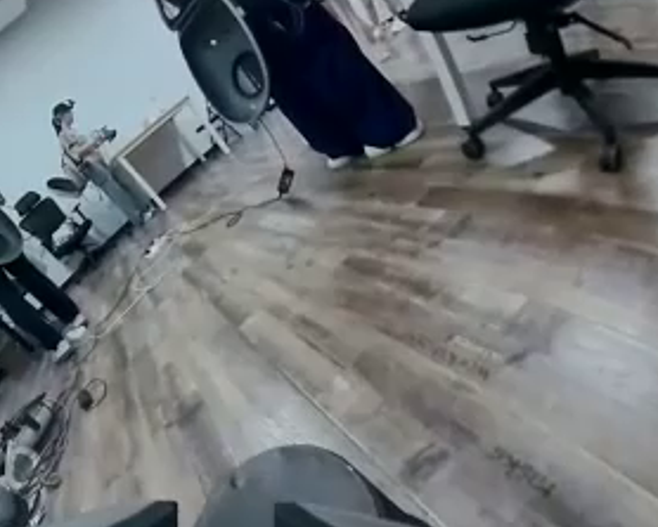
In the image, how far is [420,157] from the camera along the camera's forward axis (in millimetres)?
1334

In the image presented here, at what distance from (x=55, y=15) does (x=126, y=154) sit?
2.150m

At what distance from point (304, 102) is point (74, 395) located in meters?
1.624

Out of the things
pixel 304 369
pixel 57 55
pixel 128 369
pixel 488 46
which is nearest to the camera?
pixel 304 369

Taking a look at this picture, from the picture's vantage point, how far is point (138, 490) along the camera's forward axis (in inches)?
26.77

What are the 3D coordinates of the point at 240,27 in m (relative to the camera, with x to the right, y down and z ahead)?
(-0.252, -0.808, 1.106)

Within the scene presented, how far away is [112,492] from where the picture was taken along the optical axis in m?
0.704

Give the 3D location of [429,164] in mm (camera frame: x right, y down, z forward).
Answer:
(348, -339, 1267)

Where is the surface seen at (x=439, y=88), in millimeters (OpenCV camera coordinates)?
(590, -899, 1856)

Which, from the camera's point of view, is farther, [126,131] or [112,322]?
[126,131]

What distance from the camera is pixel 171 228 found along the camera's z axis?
2627 millimetres

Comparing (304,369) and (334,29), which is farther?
(334,29)

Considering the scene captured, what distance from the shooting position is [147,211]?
3869 millimetres

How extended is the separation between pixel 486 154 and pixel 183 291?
1283 mm

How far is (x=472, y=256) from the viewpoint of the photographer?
0.823 m

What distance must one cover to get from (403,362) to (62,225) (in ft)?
14.323

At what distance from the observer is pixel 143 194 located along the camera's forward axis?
12.636 ft

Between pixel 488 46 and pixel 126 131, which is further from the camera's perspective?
pixel 126 131

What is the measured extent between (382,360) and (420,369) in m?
0.084

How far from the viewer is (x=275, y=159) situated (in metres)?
2.440

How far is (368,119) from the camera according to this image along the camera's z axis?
1.442m

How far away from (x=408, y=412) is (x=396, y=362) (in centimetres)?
11.5

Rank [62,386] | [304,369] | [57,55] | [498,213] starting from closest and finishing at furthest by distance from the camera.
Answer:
[304,369] → [498,213] → [62,386] → [57,55]
